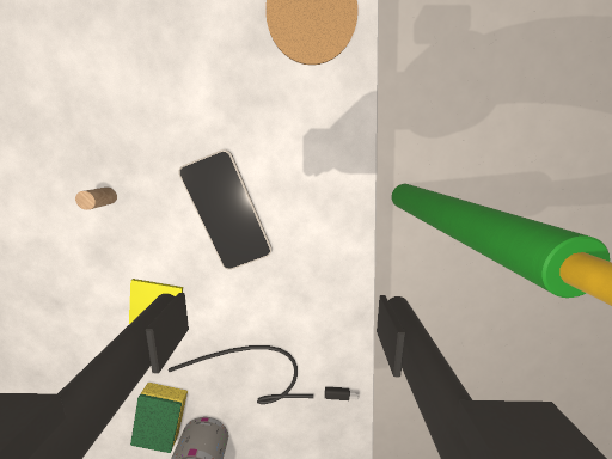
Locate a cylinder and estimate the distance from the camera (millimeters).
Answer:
[96,197], 335 millimeters

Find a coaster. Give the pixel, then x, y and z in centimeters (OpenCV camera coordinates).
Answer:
(311, 28), at (0.6, -22.7, 32.2)

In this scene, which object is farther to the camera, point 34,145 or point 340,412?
point 340,412

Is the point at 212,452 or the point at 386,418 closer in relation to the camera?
the point at 212,452

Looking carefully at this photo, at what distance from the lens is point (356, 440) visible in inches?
18.93

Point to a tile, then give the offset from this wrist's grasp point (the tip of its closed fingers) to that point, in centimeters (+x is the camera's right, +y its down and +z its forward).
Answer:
(147, 294), offset (-21.3, 5.8, 28.6)

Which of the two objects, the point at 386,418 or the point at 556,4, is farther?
the point at 386,418

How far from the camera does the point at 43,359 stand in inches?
17.08

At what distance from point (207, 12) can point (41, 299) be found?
44.4cm

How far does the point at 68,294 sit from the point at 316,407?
408 mm

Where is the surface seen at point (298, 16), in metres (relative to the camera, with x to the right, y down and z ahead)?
(-0.009, -0.238, 0.319)

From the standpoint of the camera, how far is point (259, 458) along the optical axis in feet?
1.603

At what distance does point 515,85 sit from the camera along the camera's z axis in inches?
37.53

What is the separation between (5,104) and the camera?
1.124 feet

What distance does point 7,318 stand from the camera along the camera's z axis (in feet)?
1.363

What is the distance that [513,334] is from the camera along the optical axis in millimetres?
1198

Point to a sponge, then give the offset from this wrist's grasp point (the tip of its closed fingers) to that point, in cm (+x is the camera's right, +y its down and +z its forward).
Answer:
(158, 417), offset (-21.1, 24.8, 31.2)

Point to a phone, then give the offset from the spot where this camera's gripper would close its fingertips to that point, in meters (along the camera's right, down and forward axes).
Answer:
[226,209], offset (-0.093, -0.059, 0.254)

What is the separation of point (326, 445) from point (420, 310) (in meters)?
0.807

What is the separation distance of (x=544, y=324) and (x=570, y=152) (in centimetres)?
69.3

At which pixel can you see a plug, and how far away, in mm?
(341, 393), 441 mm

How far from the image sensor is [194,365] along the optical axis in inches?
17.29

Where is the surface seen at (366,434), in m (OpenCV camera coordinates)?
(0.101, 0.343, 0.478)
